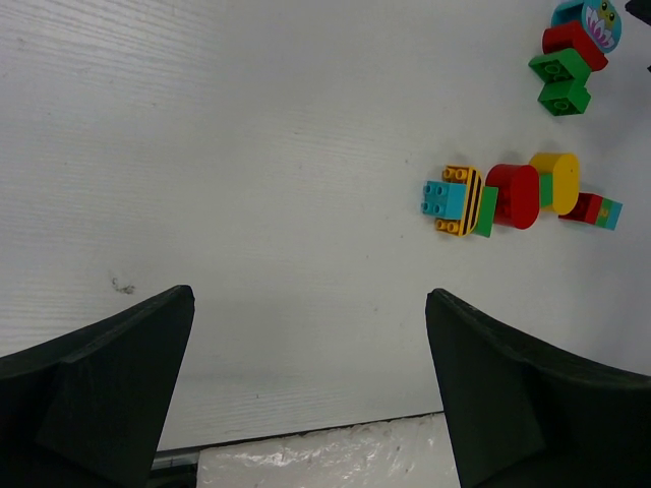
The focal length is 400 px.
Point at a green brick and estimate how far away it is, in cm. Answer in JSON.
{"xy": [489, 195], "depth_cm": 35.9}
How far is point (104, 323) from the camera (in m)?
0.104
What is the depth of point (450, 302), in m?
0.124
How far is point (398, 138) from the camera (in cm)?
34.3
